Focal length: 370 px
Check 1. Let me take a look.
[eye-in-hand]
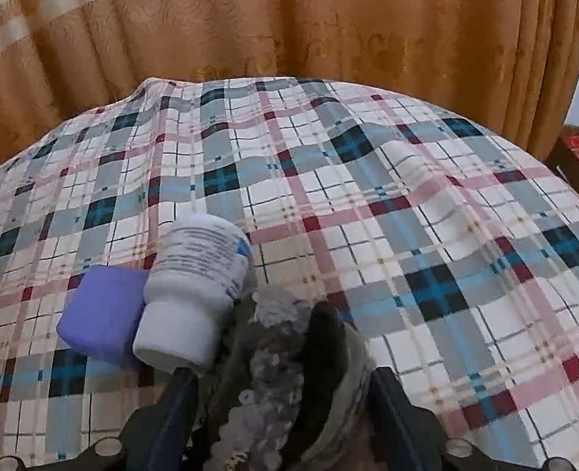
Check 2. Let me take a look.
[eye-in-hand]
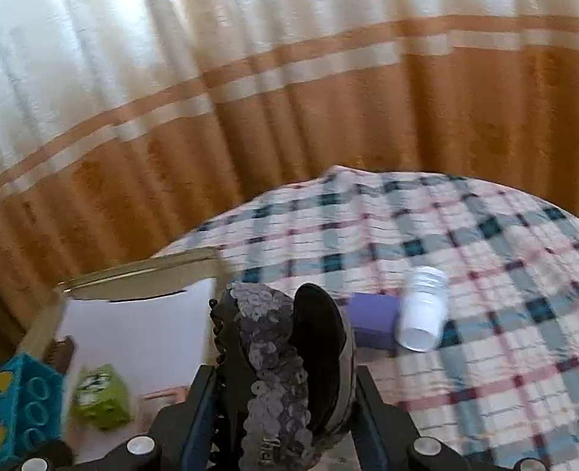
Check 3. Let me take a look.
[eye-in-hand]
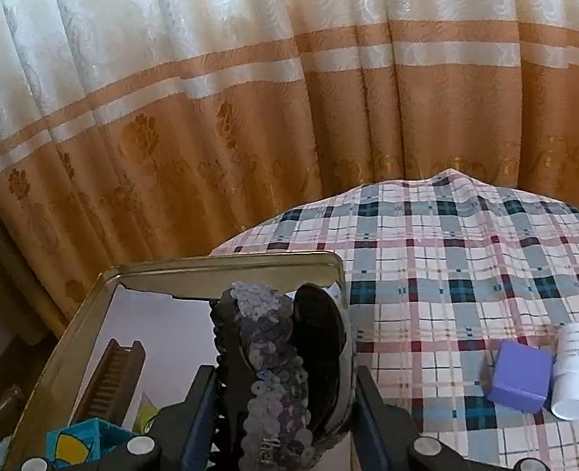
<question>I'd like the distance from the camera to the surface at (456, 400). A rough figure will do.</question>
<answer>0.20 m.</answer>
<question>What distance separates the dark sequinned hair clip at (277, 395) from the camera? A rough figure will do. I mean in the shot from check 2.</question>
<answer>0.09 m.</answer>
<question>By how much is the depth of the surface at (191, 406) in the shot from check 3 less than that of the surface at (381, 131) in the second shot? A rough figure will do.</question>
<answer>0.48 m.</answer>
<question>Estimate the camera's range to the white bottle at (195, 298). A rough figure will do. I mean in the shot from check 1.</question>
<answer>0.12 m.</answer>
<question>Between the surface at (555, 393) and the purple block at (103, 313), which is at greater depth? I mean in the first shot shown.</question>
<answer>The purple block at (103, 313).</answer>
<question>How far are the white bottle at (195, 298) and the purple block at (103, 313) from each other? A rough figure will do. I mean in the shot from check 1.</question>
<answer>0.05 m.</answer>
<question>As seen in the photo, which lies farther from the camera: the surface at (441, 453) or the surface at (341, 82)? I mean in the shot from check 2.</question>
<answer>The surface at (341, 82).</answer>
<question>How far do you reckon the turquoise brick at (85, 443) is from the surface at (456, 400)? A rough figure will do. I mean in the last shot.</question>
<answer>0.21 m.</answer>
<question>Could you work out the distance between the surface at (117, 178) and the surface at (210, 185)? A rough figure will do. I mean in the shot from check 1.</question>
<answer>0.07 m.</answer>
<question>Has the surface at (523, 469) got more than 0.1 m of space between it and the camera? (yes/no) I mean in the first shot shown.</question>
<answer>No.</answer>
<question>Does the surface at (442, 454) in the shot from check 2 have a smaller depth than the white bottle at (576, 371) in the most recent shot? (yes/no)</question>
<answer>Yes.</answer>
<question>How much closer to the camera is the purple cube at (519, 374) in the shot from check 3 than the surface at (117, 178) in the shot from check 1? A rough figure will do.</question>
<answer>0.05 m.</answer>
